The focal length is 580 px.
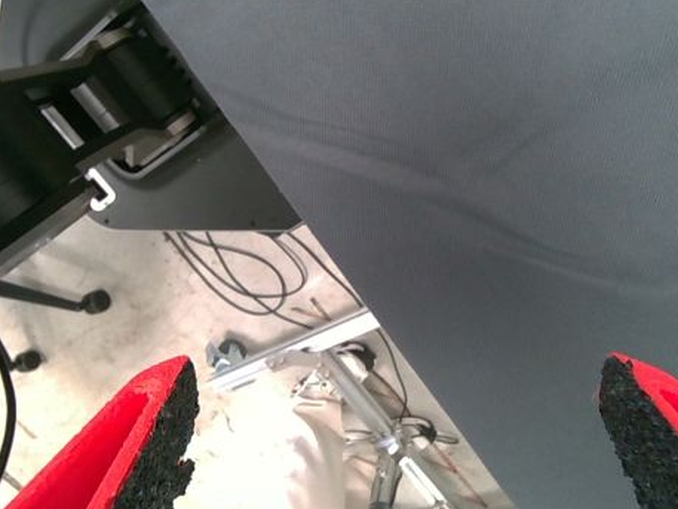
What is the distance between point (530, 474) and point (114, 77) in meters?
0.728

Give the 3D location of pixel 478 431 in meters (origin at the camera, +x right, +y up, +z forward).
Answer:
(0.069, -0.087, 0.285)

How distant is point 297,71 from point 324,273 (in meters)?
1.210

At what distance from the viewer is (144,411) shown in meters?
0.081

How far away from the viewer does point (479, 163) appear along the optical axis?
0.708ft

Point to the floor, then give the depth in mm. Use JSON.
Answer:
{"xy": [91, 370], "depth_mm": 1797}

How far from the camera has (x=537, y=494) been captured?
0.298m

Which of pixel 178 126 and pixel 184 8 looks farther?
pixel 178 126

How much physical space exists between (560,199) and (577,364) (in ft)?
0.264

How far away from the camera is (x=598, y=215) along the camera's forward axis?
0.216 metres

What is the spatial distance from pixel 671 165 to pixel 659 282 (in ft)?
0.162

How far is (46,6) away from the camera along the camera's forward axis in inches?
33.05

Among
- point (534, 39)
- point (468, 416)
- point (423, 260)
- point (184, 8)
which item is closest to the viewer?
point (534, 39)

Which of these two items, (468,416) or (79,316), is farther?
(79,316)

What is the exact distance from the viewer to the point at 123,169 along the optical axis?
0.933 metres

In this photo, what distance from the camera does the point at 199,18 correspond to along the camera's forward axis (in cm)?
21.1

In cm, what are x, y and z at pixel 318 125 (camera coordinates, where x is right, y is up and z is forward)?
(-0.8, 5.0, 22.2)

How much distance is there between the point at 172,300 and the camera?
1573 millimetres
